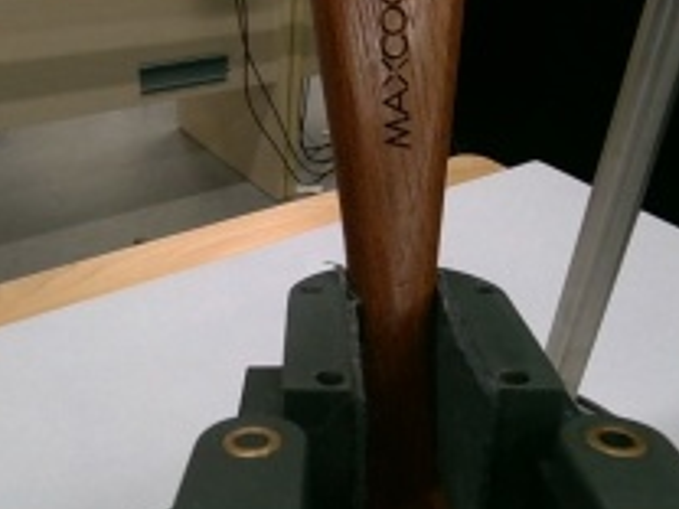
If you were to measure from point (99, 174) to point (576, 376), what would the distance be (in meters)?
1.777

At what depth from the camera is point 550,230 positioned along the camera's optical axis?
1.892ft

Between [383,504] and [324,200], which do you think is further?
[324,200]

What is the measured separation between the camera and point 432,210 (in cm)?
9.6

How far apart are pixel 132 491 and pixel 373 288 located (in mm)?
275

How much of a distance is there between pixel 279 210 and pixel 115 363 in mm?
232

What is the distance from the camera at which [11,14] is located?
1286mm

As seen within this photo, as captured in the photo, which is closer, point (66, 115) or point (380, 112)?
point (380, 112)

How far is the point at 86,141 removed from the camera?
207.9 centimetres

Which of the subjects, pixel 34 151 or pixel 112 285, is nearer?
pixel 112 285

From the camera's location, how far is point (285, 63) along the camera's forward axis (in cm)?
170.1

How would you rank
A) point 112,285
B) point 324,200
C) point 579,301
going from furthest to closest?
1. point 324,200
2. point 112,285
3. point 579,301

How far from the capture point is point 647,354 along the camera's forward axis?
446 millimetres

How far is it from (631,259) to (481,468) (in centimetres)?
50.9

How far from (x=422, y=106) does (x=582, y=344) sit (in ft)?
0.849

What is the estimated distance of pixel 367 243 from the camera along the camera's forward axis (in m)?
0.095

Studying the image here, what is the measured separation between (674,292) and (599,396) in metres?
0.144

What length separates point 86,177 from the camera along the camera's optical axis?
1.885 m

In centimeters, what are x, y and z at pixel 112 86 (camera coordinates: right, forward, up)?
(-46.9, 146.6, 34.6)

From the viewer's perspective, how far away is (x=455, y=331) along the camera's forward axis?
0.286 ft

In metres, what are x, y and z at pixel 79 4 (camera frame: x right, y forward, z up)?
(-0.495, 1.356, 0.475)

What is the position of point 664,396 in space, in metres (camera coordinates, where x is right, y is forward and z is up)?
(0.189, 0.414, -0.083)

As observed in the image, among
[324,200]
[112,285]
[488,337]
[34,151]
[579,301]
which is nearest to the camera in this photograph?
[488,337]
